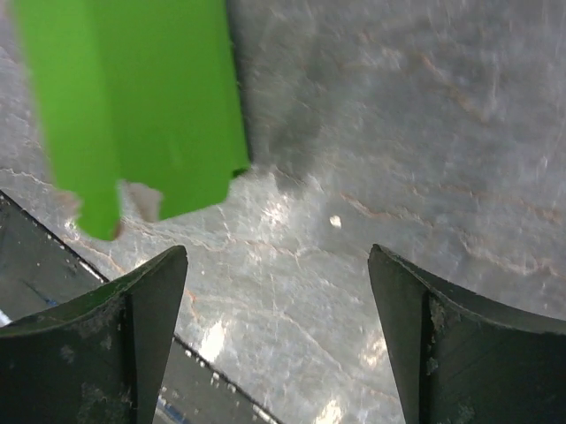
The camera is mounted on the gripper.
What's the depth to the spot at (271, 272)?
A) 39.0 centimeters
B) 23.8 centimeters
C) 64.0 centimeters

B

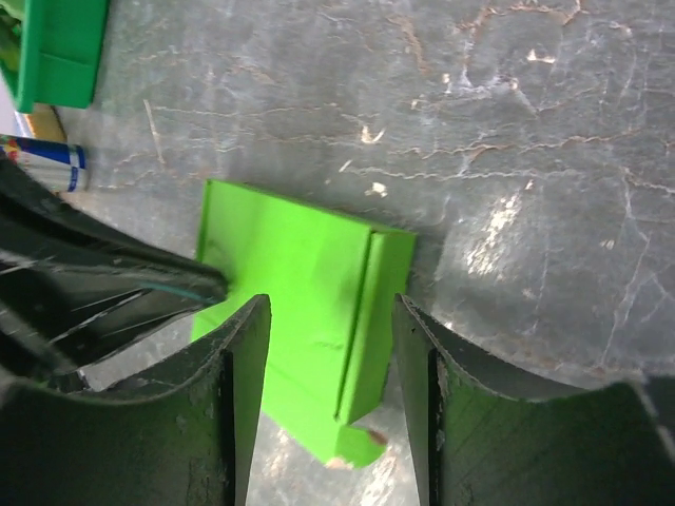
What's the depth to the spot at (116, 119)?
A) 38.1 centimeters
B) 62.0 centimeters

A

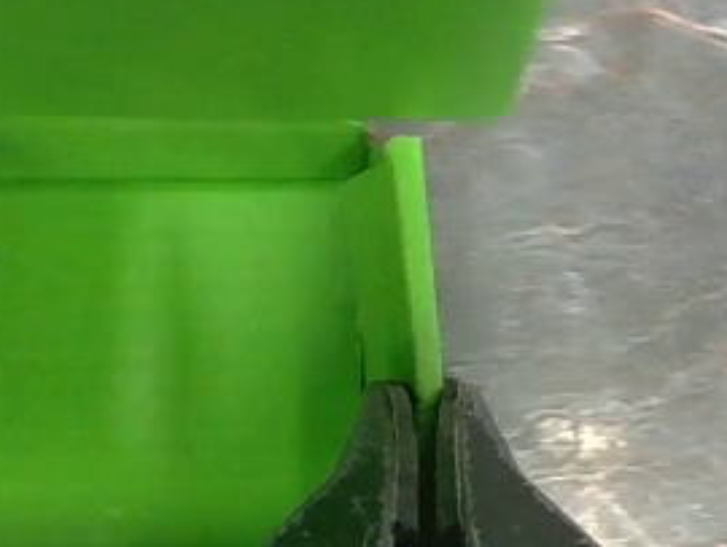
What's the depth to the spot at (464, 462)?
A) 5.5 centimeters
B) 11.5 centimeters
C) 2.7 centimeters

B

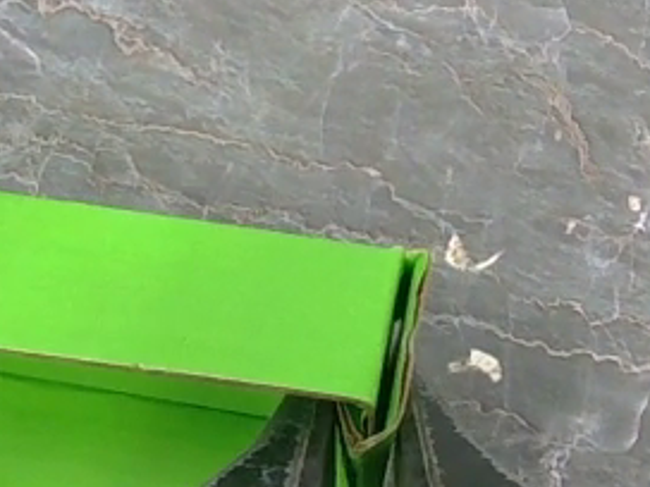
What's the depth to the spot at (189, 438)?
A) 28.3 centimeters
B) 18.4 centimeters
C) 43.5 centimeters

B

